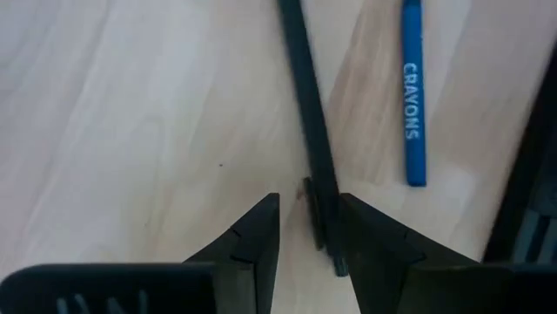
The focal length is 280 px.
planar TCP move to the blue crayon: Right 1.7 in, up 1.6 in
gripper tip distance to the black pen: 1.5 in
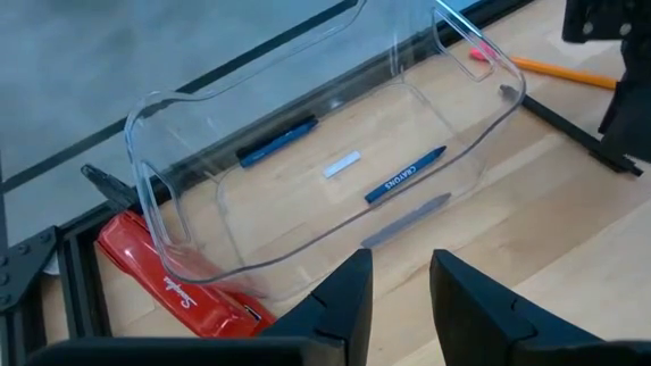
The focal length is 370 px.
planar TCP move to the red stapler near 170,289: Left 5.8 in, down 3.4 in
